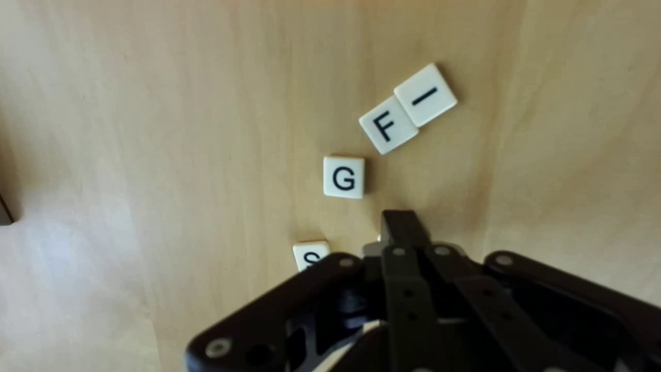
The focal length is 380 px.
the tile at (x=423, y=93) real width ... 1.8 centimeters
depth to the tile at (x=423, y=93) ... 14.8 centimeters
